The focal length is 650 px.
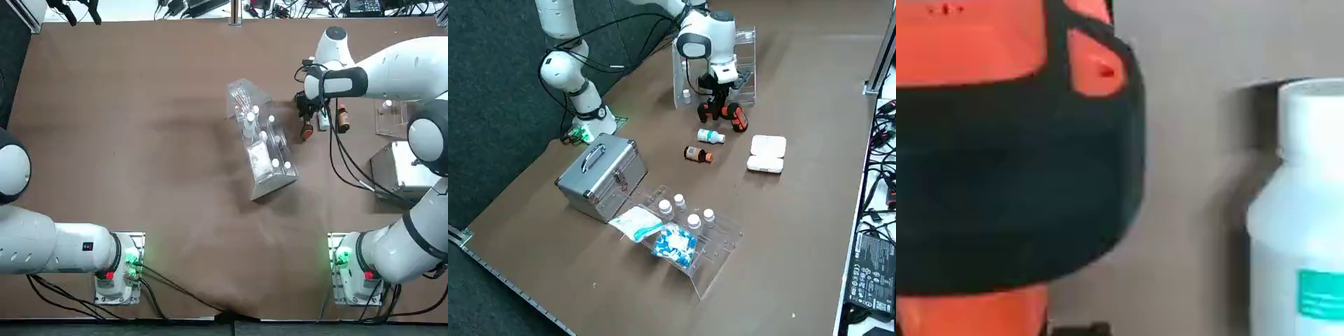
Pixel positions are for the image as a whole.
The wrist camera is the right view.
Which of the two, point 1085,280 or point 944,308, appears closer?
point 944,308

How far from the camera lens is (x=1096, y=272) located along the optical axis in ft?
0.704

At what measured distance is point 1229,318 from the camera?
0.226 meters

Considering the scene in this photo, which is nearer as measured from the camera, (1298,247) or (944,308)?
(944,308)

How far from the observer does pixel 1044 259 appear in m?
0.087

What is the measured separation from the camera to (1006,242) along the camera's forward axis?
3.30 inches

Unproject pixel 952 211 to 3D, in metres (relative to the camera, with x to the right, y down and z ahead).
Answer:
(-0.021, 0.005, 0.081)

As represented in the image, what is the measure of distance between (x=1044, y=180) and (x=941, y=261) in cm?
1.7

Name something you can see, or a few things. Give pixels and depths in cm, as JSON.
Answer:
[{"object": "smooth white plastic bottle", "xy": [1336, 296], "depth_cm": 18.1}, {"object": "scanner", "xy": [953, 161], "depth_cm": 7.9}]

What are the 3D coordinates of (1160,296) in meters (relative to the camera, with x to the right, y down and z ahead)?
(0.013, 0.042, 0.220)

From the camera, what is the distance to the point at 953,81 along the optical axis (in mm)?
87

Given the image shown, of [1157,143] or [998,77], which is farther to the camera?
[1157,143]

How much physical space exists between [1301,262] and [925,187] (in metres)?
0.128

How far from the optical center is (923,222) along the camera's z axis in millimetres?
80

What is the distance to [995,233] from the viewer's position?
0.272 ft

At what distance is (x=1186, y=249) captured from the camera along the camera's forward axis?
0.710 ft

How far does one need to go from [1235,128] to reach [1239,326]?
6.9 centimetres

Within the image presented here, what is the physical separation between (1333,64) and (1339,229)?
0.054 metres
